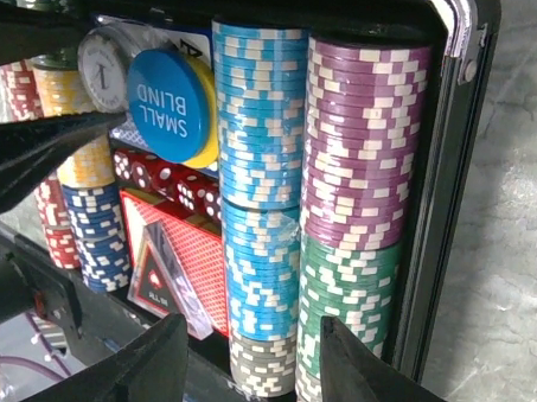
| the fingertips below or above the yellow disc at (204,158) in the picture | below |
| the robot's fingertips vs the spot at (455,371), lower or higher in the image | higher |
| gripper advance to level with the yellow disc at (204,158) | 10.2 cm |
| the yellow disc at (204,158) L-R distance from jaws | 2.5 cm left |
